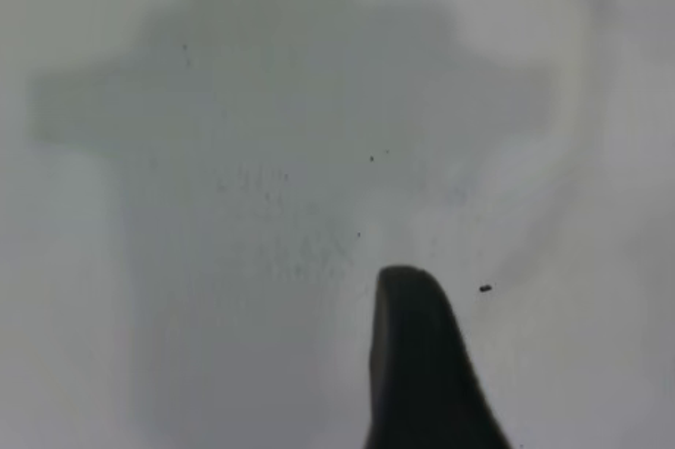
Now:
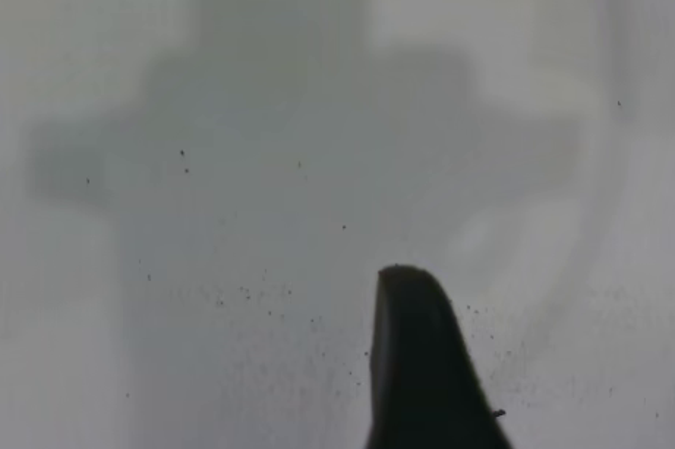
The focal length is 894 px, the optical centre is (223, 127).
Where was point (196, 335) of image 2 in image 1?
[198, 218]
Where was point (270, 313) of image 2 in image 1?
[267, 196]
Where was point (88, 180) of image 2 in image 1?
[93, 69]
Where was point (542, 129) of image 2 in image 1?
[530, 15]
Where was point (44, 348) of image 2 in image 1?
[53, 231]
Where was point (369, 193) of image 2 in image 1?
[363, 80]
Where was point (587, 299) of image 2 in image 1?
[570, 180]
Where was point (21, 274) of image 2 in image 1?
[30, 160]
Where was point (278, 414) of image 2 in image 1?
[276, 292]
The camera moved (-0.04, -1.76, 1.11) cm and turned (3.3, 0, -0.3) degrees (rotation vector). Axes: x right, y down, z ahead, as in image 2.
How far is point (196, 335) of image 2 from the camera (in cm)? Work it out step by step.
In image 1: (198, 218)
Lens distortion: small
Corrected for the turn = (198, 218) rotated by (-3.3, 0, 0.3) degrees = (197, 270)
Disparity in y = 270 - 335 = -65 px
Pixels from centre = 270 - 127 = 143 px
Depth = (focal length · move down - pixels from centre · move ahead) / disparity = (894 · (-1.76) - 143 · 1.11) / (-65) = (-1573.44 - 158.73) / (-65) = -1732.17 / (-65) = 26.6 cm
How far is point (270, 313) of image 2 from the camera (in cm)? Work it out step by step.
In image 1: (267, 196)
Lens distortion: small
Corrected for the turn = (267, 196) rotated by (-3.3, 0, 0.3) degrees = (267, 248)
Disparity in y = 248 - 313 = -65 px
Pixels from centre = 248 - 127 = 121 px
Depth = (focal length · move down - pixels from centre · move ahead) / disparity = (894 · (-1.76) - 121 · 1.11) / (-65) = (-1573.44 - 134.31) / (-65) = -1707.75 / (-65) = 26.3 cm
